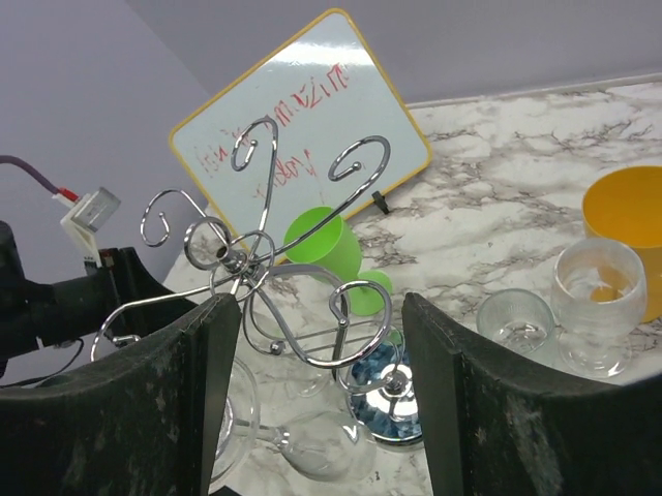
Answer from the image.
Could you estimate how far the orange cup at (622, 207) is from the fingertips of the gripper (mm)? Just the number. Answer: 345
